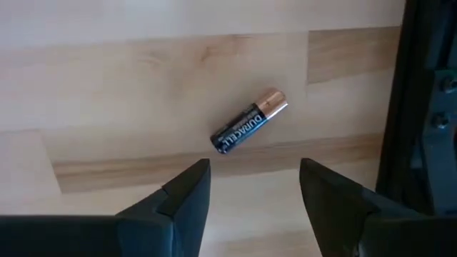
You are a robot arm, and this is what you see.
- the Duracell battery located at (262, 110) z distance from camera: 13.6 cm
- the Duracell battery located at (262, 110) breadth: 1.4 cm
